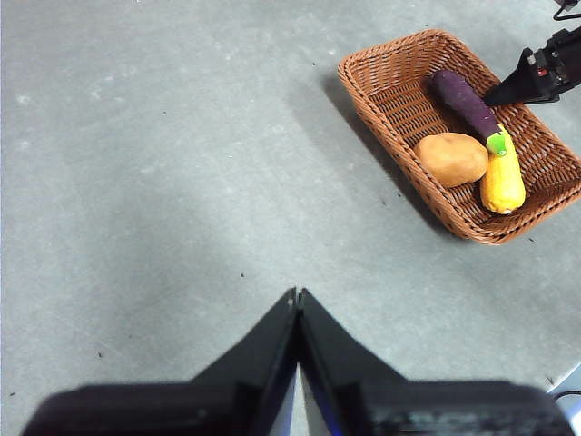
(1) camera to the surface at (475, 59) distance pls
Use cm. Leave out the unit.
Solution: 55.5
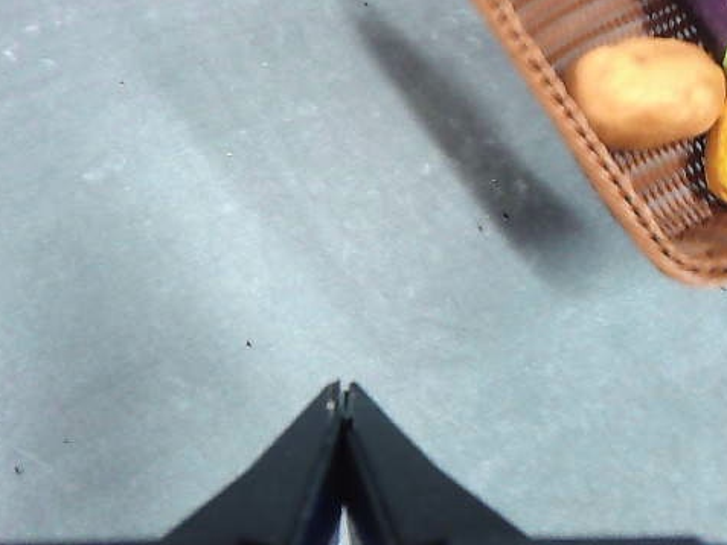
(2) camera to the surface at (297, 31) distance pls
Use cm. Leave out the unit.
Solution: 58.7
